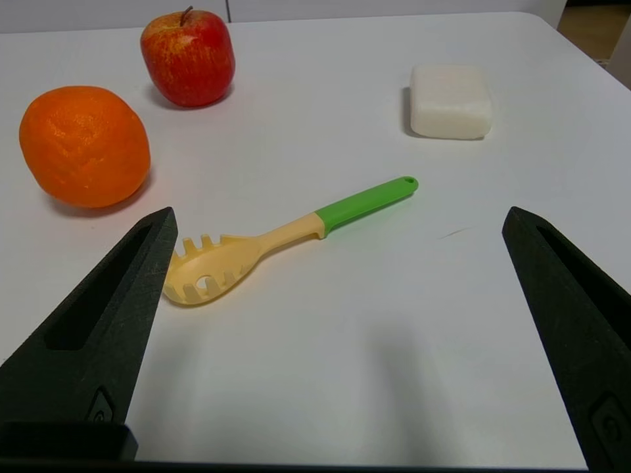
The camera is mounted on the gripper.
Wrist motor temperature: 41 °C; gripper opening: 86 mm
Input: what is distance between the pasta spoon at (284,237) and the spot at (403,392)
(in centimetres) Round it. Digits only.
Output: 11
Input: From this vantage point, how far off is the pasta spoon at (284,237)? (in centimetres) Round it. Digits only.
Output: 26
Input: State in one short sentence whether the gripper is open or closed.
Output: The gripper is open, with its two fingers spread wide apart.
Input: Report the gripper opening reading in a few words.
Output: 86 mm
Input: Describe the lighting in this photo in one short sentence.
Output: The scene is lit by soft, even light with faint shadows.
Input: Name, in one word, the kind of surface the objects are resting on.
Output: Table
